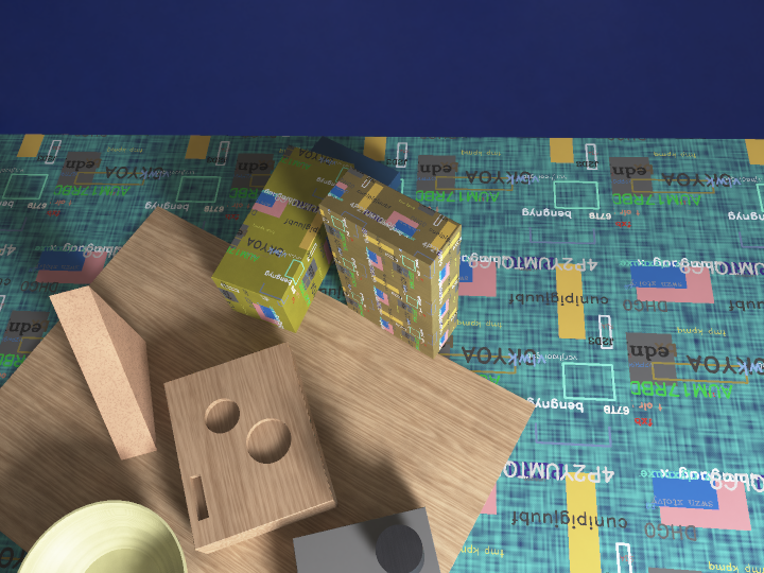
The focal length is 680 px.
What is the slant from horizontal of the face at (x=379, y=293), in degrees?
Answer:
90
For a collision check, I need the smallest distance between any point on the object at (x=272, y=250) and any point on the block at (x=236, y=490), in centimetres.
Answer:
2.6
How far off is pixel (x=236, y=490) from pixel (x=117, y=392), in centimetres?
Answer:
17.2
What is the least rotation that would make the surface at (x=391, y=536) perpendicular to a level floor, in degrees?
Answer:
90
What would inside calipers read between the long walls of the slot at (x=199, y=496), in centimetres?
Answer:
1.1
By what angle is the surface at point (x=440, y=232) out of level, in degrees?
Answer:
0
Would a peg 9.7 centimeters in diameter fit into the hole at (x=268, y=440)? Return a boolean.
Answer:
false
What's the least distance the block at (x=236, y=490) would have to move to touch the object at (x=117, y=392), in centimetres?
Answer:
2.9
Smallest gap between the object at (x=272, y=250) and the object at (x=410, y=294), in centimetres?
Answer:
4.6
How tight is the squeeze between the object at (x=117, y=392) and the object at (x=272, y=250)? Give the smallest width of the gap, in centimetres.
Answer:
11.1
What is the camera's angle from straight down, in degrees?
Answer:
27
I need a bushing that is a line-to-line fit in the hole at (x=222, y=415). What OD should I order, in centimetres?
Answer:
3.9
